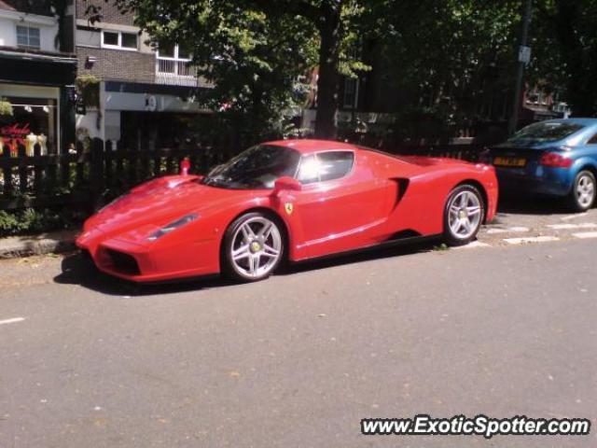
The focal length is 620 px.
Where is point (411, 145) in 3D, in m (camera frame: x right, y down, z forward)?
(2.23, -1.55, 12.19)

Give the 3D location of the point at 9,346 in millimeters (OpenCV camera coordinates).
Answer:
(-1961, 833, 4207)

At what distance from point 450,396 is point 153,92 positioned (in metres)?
28.3

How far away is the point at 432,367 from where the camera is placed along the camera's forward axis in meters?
3.99

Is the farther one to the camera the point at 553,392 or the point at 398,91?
the point at 398,91

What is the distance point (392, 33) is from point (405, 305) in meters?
7.61

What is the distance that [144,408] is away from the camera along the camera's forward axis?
3.38 meters

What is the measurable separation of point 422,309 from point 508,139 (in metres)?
6.69

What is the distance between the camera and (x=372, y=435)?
10.4ft

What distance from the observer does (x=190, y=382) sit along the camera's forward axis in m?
3.71

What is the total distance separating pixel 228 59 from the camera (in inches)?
540

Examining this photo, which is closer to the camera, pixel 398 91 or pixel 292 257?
pixel 292 257

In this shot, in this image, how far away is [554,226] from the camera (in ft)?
29.3

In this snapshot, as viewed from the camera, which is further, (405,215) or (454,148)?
(454,148)

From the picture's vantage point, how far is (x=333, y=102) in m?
10.3

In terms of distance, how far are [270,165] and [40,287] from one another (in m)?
2.52

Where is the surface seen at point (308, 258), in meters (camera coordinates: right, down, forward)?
(0.10, 0.34, 6.16)

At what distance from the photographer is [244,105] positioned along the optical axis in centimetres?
1370

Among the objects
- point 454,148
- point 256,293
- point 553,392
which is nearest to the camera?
point 553,392

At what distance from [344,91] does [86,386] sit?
32817mm

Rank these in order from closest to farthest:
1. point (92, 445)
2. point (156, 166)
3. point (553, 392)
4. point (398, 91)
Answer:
point (92, 445), point (553, 392), point (156, 166), point (398, 91)

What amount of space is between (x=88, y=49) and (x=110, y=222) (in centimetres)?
2551

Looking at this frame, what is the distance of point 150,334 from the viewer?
4.48 meters
